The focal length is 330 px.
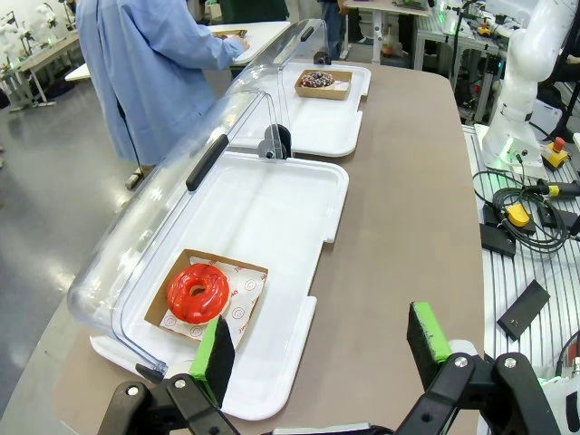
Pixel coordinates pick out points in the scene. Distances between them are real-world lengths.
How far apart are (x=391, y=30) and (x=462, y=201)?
8.261 ft

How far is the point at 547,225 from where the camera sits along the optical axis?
2.199 feet

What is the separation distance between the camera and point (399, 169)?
63.0 centimetres

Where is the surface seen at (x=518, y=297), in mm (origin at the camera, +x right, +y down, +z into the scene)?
(480, 158, 557)

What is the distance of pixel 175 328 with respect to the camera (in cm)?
42.2

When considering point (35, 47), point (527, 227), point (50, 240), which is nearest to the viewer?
point (527, 227)

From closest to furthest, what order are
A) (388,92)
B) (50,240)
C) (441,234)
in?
(441,234) → (388,92) → (50,240)

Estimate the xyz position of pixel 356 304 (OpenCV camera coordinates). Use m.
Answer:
(0.095, 0.116, 0.449)

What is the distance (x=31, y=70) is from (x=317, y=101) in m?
4.26

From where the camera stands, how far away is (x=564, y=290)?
0.56 m

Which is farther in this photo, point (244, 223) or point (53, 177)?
point (53, 177)

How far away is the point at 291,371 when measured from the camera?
0.37 metres

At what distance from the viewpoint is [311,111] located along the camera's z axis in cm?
78.3

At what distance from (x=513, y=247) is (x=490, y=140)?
39.2 centimetres

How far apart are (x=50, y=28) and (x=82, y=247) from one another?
12.113 ft

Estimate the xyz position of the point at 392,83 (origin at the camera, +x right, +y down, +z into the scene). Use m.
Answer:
(0.308, -0.412, 0.887)

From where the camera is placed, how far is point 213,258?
0.48m

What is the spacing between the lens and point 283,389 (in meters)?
0.36

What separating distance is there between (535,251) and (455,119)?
392mm

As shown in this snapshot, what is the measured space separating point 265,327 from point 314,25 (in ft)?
2.26

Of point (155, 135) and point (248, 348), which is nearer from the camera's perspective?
point (248, 348)

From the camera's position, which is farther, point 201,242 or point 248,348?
point 201,242

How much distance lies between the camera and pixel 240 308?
1.472 feet
